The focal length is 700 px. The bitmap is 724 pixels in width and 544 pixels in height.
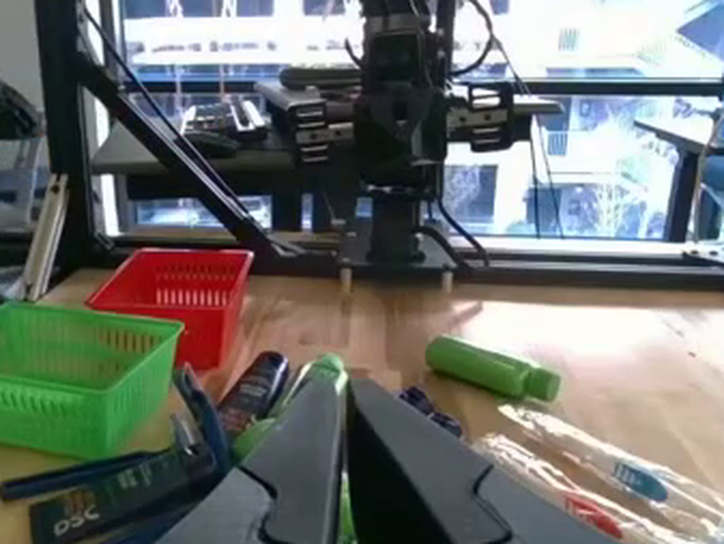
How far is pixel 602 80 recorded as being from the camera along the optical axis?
140.58 inches

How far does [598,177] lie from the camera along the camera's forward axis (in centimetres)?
364.4

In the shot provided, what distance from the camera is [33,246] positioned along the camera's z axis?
0.69 meters

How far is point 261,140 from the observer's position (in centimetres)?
118.5

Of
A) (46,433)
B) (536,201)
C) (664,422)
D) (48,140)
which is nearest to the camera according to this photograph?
(46,433)

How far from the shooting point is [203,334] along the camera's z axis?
526 mm

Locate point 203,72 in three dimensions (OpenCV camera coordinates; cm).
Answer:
(-83.2, -104.1, 357.2)

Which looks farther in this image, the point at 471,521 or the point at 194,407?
the point at 194,407

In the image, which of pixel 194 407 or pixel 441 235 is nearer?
pixel 194 407

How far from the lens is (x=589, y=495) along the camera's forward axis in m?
0.40

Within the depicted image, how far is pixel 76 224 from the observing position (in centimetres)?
74.5

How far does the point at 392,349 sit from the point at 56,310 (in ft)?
0.90

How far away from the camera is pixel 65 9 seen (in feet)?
2.22

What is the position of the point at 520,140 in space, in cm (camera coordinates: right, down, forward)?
(12.9, -10.8, 59.4)

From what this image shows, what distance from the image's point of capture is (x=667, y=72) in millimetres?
3533

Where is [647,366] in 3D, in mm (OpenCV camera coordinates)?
(226, 76, 583)

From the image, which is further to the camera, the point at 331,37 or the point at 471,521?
the point at 331,37

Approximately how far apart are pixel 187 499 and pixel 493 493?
33.3cm

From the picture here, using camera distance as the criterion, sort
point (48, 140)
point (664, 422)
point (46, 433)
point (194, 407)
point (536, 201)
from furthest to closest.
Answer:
1. point (536, 201)
2. point (48, 140)
3. point (664, 422)
4. point (194, 407)
5. point (46, 433)

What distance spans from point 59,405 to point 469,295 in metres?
0.45

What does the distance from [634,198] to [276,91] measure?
2724 mm

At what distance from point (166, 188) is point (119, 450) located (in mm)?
581

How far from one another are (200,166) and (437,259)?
277mm
